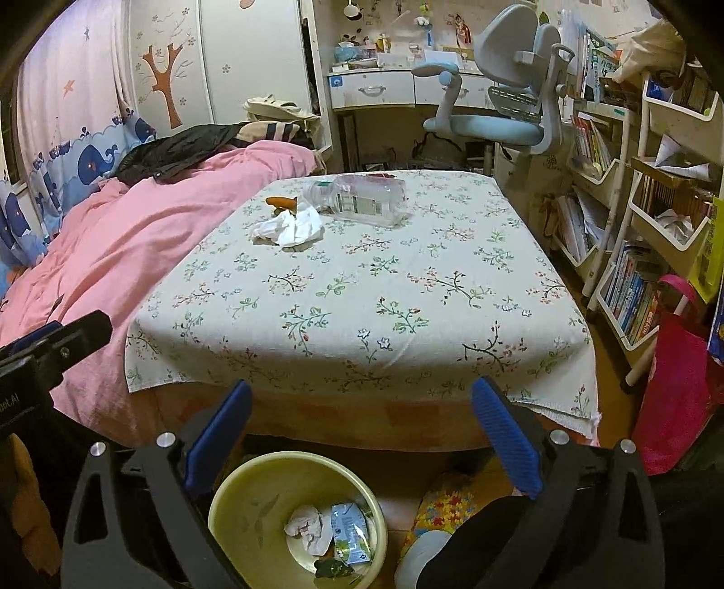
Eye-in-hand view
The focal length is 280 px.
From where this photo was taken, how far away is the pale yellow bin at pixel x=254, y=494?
around 305 millimetres

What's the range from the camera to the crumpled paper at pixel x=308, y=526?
around 384 millimetres

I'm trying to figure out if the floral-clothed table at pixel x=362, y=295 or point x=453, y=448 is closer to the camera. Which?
the floral-clothed table at pixel x=362, y=295

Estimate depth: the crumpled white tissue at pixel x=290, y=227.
around 363 millimetres

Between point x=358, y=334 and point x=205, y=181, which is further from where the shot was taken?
point x=205, y=181

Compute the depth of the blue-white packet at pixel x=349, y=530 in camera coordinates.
around 372 millimetres

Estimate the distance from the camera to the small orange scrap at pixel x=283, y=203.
around 413 millimetres

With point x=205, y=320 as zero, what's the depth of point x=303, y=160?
around 539 millimetres

